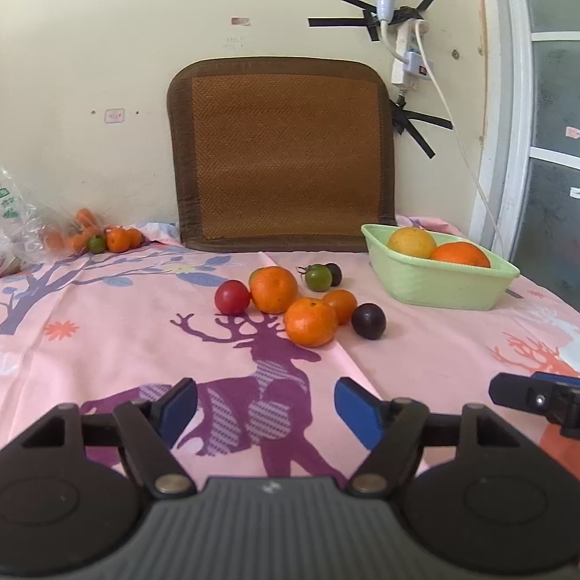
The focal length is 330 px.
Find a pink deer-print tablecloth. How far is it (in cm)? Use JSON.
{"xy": [106, 339], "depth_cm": 23.7}
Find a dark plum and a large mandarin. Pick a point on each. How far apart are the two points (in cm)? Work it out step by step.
Dark plum: pixel (368, 321), depth ≈ 25.5 cm
Large mandarin: pixel (273, 289), depth ≈ 27.8 cm
Gap in the image plane ≈ 7.9 cm
Depth gap = 27.8 − 25.5 = 2.3 cm
Straight-line distance = √(gap in the image plane² + depth gap²) = √(7.9² + 2.3²) = 8.2 cm
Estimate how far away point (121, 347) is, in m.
0.230
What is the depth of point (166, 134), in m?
0.471
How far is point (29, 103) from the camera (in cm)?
37.6
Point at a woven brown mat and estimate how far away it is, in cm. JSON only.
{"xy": [285, 151], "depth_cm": 51.1}
